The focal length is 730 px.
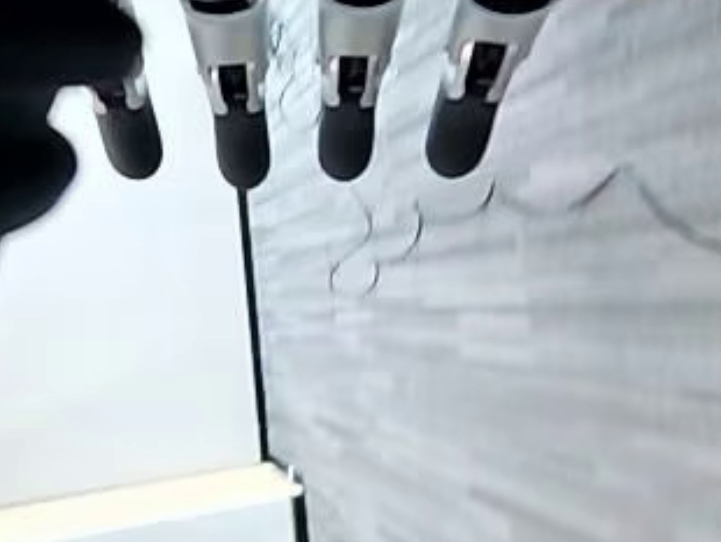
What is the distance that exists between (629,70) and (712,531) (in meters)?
0.567

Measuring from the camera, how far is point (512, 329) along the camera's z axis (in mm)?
1252

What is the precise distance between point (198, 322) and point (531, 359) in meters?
1.563

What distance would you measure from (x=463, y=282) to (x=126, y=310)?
146.6 centimetres

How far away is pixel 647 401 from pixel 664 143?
324mm

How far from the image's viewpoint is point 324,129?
17.4 centimetres

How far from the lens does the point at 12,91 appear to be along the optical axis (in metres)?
0.064

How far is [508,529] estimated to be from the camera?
4.265 ft

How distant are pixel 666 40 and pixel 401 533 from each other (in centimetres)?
114.1

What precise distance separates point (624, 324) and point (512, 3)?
979mm

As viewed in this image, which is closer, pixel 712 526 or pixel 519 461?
pixel 712 526

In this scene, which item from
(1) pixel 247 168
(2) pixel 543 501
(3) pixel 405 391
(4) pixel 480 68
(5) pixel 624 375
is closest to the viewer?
(4) pixel 480 68

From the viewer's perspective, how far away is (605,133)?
1.046 m

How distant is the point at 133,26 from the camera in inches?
2.91

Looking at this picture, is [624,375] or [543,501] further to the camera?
[543,501]

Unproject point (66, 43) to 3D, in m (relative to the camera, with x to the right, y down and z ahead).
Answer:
(-0.027, -0.021, 0.066)

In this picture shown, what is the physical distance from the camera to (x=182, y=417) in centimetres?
250.9

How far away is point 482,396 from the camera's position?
4.383ft

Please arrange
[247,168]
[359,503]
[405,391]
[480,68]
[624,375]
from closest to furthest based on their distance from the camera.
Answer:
[480,68]
[247,168]
[624,375]
[405,391]
[359,503]

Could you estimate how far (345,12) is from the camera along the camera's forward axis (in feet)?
0.447

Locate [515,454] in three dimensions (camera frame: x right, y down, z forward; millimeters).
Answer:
(250, 306, 1270)

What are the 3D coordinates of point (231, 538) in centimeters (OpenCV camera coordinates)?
(-40.5, 84.5, 225.8)

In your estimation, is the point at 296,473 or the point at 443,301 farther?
the point at 296,473
